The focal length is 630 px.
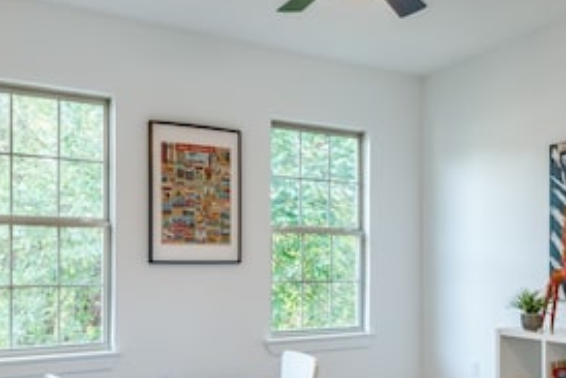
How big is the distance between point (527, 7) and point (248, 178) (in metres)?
2.11

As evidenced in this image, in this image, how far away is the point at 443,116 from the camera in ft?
16.5

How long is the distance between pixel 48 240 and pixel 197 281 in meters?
0.95

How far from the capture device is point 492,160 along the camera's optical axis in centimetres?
449

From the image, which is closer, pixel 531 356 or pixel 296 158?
pixel 531 356

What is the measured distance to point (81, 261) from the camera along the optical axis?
13.2 ft

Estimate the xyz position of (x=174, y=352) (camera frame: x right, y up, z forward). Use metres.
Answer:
(-0.70, -1.08, 4.12)

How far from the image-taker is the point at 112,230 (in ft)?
13.3

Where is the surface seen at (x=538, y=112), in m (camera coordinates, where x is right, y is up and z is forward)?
(1.71, 0.50, 4.15)

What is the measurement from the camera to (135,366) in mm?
3978

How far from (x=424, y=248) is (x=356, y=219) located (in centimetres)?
65

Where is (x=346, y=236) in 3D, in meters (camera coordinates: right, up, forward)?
(0.51, -0.39, 4.94)

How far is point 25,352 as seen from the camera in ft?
12.3

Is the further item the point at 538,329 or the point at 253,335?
the point at 253,335

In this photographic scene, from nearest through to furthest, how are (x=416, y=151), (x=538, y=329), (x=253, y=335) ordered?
(x=538, y=329), (x=253, y=335), (x=416, y=151)

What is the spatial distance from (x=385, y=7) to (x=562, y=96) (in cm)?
127

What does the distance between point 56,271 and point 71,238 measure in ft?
0.72

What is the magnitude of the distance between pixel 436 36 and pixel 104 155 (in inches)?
92.1

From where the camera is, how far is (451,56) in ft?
15.7

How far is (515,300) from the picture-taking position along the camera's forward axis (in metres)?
4.13

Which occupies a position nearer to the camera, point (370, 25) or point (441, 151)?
point (370, 25)

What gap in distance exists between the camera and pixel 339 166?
5.01 m

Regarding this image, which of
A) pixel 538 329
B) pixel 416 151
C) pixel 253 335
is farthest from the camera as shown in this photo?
pixel 416 151
